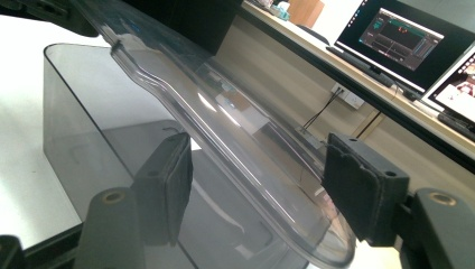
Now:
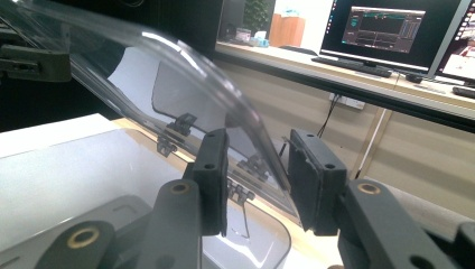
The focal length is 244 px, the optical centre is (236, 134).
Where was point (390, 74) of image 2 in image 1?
[391, 85]
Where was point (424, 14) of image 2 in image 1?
[441, 38]
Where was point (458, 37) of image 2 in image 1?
[461, 70]
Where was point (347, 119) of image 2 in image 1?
[341, 114]
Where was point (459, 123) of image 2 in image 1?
[439, 146]
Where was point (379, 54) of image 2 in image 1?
[388, 63]
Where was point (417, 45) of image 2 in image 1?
[424, 66]
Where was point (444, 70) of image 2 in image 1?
[437, 96]
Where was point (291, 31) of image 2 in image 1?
[307, 12]
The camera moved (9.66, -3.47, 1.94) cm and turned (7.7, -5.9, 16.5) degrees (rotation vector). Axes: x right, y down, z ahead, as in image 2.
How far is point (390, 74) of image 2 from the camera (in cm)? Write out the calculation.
Match in image 1: (391, 85)
Lens distortion: small
With the camera's turn undone = (391, 85) rotated by (-7.7, 5.9, -16.5) degrees = (406, 69)
Disparity in x = 406 − 390 = 16 px
Pixels from centre = 406 − 236 = 170 px
Depth = (focal length × move right − pixels from centre × move ahead) / disparity = (244 × 9.66 − 170 × 1.94) / 16 = (2357.04 − 329.8) / 16 = 2027.24 / 16 = 126.7 cm
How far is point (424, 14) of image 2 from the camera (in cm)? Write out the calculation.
Match in image 1: (441, 38)
Lens distortion: small
With the camera's turn undone = (441, 38) rotated by (-7.7, 5.9, -16.5) degrees = (440, 9)
Disparity in x = 440 − 424 = 16 px
Pixels from centre = 440 − 236 = 204 px
Depth = (focal length × move right − pixels from centre × move ahead) / disparity = (244 × 9.66 − 204 × 1.94) / 16 = (2357.04 − 395.76) / 16 = 1961.28 / 16 = 122.6 cm
